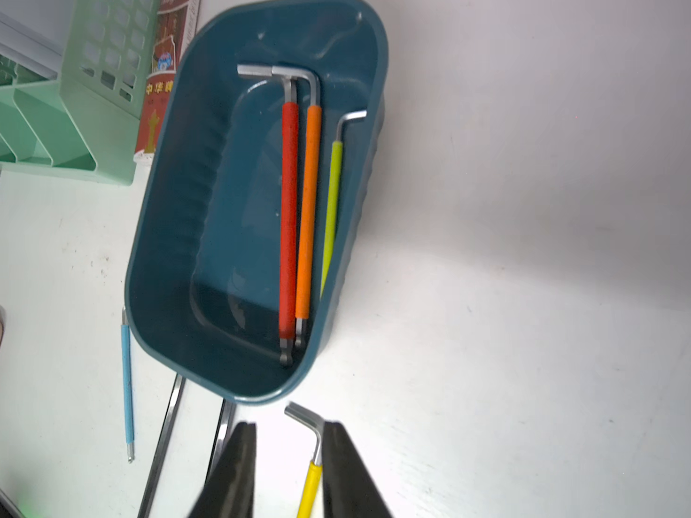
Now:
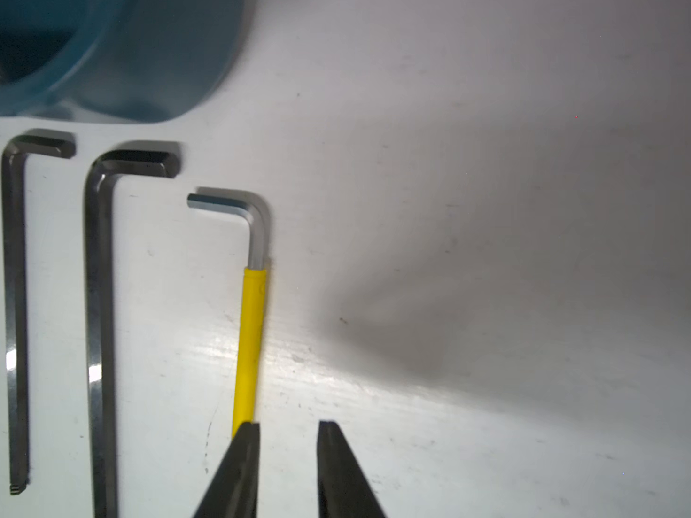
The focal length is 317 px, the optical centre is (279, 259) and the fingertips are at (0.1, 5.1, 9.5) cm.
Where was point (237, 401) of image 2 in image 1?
out of view
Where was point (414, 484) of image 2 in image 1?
out of view
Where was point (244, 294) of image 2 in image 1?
[307, 480]
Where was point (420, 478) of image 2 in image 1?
out of view
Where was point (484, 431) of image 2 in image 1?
out of view
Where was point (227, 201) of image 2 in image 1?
[306, 420]
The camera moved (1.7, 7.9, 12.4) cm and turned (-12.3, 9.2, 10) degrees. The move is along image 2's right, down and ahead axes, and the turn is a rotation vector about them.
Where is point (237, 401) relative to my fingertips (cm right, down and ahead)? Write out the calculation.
Same point in image 1: out of view, so can't triangulate
Estimated depth ≈ 14.1 cm
Right of the camera ≈ -1.9 cm
Down from the camera ≈ 5.9 cm
Offset = (right, down, depth) − fingertips = (-1.9, 5.9, 14.1) − (0.1, 5.1, 9.5) = (-2.0, 0.8, 4.6) cm
Between the fingers? no
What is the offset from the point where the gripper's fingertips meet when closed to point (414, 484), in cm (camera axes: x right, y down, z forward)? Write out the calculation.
Same point in image 1: out of view, so can't triangulate
Estimated depth ≈ 12.9 cm
Right of the camera ≈ 5.5 cm
Down from the camera ≈ 8.6 cm
Offset = (right, down, depth) − fingertips = (5.5, 8.6, 12.9) − (0.1, 5.1, 9.5) = (5.4, 3.5, 3.4) cm
Between the fingers? no
